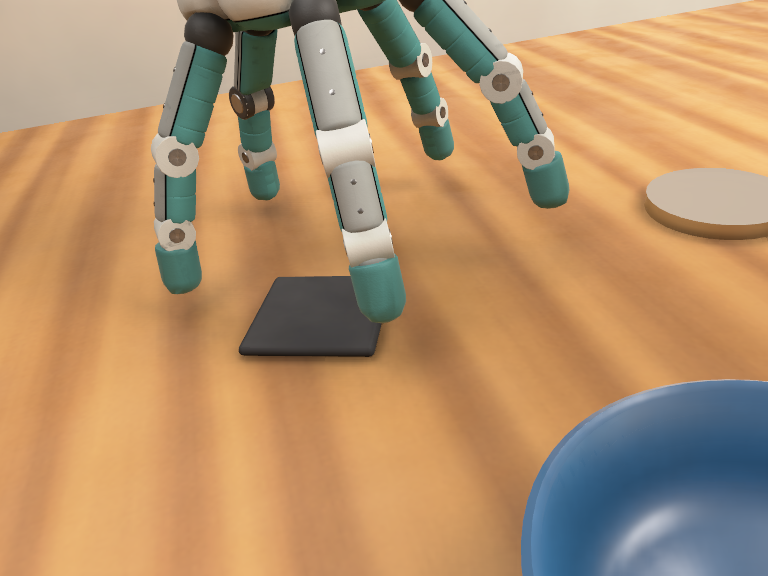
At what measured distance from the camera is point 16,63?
0.714 m

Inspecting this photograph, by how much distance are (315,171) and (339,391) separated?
0.230 m

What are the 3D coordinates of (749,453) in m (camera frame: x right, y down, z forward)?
(0.093, 0.042, 0.162)

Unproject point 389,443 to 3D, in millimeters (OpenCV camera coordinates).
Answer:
(2, 53, 216)

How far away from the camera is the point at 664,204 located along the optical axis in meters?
0.325

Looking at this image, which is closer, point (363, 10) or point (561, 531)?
point (561, 531)

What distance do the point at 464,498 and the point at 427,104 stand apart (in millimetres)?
230

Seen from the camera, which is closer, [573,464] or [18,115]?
[573,464]

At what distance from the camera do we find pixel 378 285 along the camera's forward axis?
0.737 feet

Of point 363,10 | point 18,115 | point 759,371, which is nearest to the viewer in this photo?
point 759,371

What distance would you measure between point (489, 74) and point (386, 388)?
0.135 meters

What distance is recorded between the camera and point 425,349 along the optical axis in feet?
0.845

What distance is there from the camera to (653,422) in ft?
0.525

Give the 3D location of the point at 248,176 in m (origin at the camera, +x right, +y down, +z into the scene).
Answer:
(-0.079, -0.065, 0.369)

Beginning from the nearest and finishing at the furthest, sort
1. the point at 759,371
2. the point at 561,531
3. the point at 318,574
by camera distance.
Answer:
the point at 561,531
the point at 318,574
the point at 759,371

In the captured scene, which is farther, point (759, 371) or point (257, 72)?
point (257, 72)

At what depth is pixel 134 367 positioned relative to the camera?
10.53 inches

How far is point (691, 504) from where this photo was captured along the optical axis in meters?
0.165

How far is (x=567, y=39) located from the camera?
68.6 cm

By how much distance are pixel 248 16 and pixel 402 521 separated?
0.179 metres

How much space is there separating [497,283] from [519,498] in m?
0.121

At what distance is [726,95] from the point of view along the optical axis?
0.480m

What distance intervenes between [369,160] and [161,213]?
4.10 inches
